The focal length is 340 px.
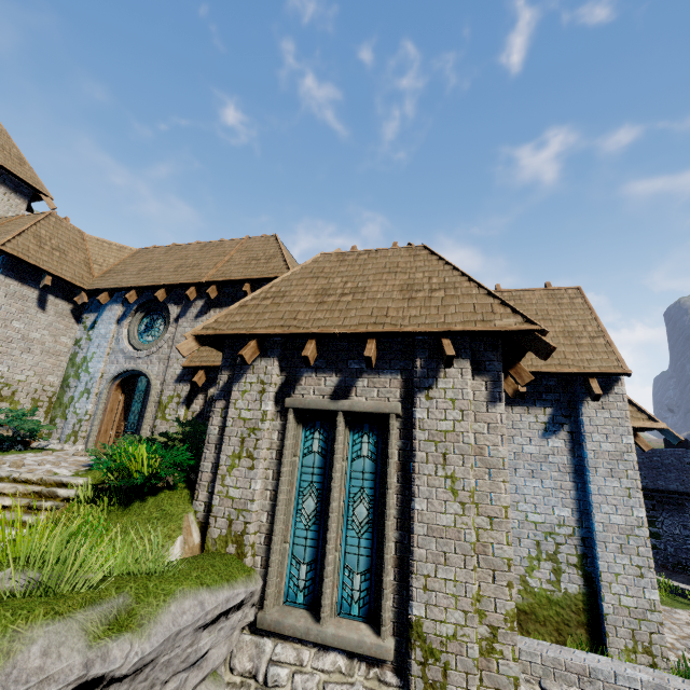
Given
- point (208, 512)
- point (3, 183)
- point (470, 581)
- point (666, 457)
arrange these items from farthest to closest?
1. point (666, 457)
2. point (3, 183)
3. point (208, 512)
4. point (470, 581)

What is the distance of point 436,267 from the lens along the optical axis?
26.6ft

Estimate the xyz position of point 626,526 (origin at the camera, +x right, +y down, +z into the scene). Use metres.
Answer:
(5.96, 3.84, 7.29)

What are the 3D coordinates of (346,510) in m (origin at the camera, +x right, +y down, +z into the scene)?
(0.03, 3.04, 6.35)

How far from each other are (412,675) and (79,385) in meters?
13.4

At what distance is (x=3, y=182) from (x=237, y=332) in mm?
18079

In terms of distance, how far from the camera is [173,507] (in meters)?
6.91

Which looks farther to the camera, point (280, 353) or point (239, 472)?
point (280, 353)

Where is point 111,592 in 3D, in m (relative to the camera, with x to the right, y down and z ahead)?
(-2.72, 2.89, 4.03)

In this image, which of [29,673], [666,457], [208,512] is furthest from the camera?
[666,457]

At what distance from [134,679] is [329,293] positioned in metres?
6.78

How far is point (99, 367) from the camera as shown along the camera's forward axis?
12516 millimetres

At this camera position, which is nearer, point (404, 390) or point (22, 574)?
point (22, 574)

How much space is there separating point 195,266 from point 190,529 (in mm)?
9706

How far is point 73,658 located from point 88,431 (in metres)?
10.7

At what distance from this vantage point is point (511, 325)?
6.04 metres

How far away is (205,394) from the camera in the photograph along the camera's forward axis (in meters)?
11.2

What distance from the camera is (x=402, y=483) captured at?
241 inches

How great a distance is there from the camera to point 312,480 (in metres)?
6.68

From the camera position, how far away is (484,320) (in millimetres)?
6285

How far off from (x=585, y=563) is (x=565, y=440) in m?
2.56

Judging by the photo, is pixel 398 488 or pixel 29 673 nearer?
pixel 29 673

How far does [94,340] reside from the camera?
1302 cm
